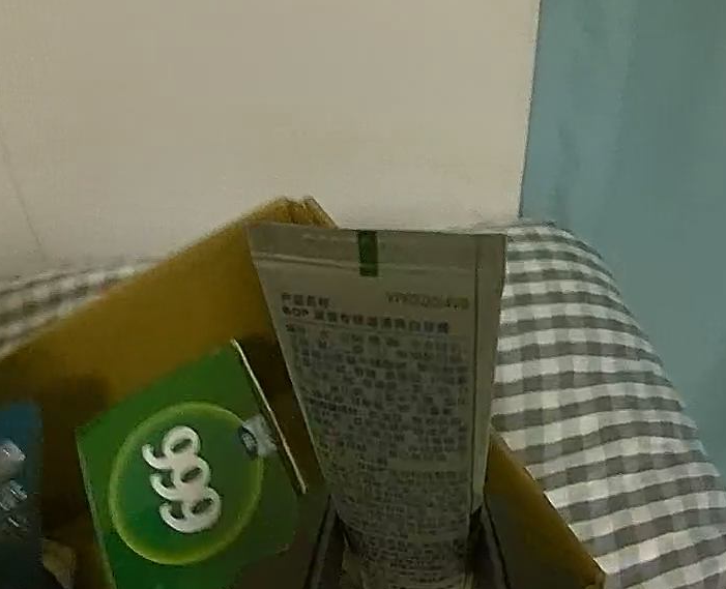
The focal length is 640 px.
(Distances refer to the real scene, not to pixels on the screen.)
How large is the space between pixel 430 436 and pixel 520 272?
11.75 inches

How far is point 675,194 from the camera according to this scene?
1.667 ft

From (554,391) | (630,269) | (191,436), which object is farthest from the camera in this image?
(630,269)

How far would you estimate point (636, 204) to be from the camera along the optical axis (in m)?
0.491

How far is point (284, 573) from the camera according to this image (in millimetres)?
90

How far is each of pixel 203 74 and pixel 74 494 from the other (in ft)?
0.761

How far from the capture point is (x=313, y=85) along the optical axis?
0.346 m

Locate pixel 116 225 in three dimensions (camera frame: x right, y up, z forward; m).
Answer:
(-0.162, 0.047, 0.394)

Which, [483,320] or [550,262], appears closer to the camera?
[483,320]

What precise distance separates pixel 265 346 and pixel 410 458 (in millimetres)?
189

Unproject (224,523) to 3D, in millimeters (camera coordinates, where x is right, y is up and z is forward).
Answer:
(-45, -72, 190)

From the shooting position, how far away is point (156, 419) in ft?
0.718

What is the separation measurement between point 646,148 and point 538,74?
0.156m

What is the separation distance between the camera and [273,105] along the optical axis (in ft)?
1.157

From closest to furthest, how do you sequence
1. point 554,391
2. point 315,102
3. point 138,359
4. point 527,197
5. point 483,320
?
point 483,320 < point 138,359 < point 554,391 < point 315,102 < point 527,197

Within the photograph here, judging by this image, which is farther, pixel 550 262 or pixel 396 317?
pixel 550 262

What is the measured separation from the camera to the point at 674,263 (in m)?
0.577

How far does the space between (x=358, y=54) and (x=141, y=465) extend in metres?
0.243

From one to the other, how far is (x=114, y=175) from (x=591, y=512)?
33.3cm

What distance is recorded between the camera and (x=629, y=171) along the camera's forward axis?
0.458 metres

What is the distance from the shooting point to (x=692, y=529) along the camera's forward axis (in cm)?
25.9

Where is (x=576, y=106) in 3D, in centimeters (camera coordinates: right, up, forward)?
(13.7, 12.5, 38.3)

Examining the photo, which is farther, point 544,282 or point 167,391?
point 544,282
